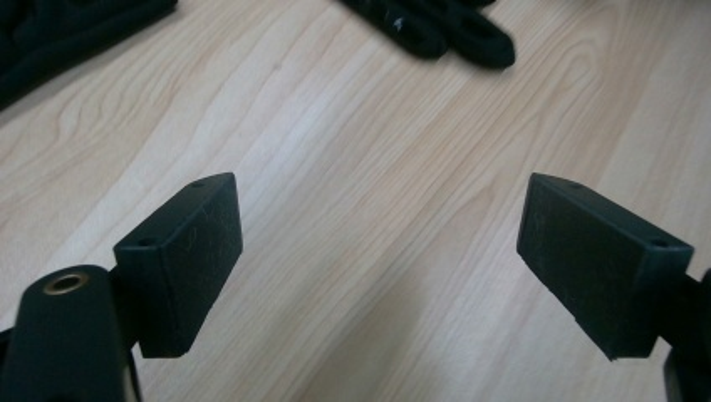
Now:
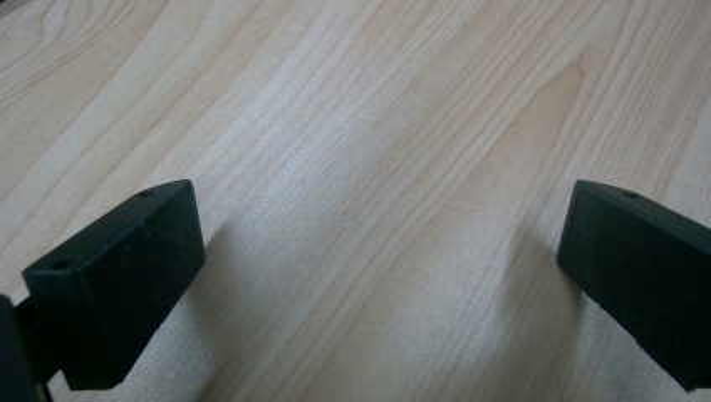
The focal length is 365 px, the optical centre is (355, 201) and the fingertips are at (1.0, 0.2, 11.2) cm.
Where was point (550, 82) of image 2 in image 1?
[467, 205]
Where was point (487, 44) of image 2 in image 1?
[423, 167]
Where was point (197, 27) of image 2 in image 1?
[191, 135]
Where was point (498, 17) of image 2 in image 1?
[434, 143]
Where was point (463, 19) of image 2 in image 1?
[407, 143]
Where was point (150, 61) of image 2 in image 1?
[151, 164]
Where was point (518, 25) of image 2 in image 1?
[449, 152]
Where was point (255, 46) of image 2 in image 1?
[239, 156]
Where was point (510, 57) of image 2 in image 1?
[439, 180]
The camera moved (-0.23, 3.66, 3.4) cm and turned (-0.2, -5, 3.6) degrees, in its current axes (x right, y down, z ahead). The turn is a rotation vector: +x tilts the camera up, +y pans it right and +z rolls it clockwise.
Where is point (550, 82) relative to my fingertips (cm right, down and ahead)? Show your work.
Match in image 1: (467, 205)
Lens distortion: small
With the camera's turn undone = (467, 205) rotated by (0.2, 5, -3.6) degrees = (503, 196)
Parallax in y = 196 - 82 = 114 px
Pixels from centre = 196 - 201 = -5 px
Depth = (focal length · move down - pixels from centre · move ahead) / parallax = (365 · 3.66 - (-5) · 3.4) / 114 = (1335.9 - (-17)) / 114 = 1352.9 / 114 = 11.9 cm
Right of the camera = (x - centre x) · depth / focal length = (550 - 355) · 11.9 / 365 = 6.4 cm
Down from the camera = (y - centre y) · depth / focal length = (82 - 201) · 11.9 / 365 = -3.9 cm
Offset = (right, down, depth) - fingertips = (6.4, -3.9, 11.9) - (1.0, 0.2, 11.2) = (5.4, -4.1, 0.7) cm
Is that point where the fingertips would close? no
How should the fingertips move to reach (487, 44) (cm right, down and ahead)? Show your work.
Match in image 1: (423, 167)
Lens distortion: small
With the camera's turn undone = (423, 167) rotated by (0.2, 5, -3.6) degrees = (454, 160)
Parallax in y = 160 - 44 = 116 px
Pixels from centre = 160 - 201 = -41 px
Depth = (focal length · move down - pixels from centre · move ahead) / parallax = (365 · 3.66 - (-41) · 3.4) / 116 = (1335.9 - (-139.4)) / 116 = 1475.3 / 116 = 12.7 cm
Right of the camera = (x - centre x) · depth / focal length = (487 - 355) · 12.7 / 365 = 4.6 cm
Down from the camera = (y - centre y) · depth / focal length = (44 - 201) · 12.7 / 365 = -5.5 cm
Offset = (right, down, depth) - fingertips = (4.6, -5.5, 12.7) - (1.0, 0.2, 11.2) = (3.6, -5.7, 1.5) cm
Is that point where the fingertips would close? no
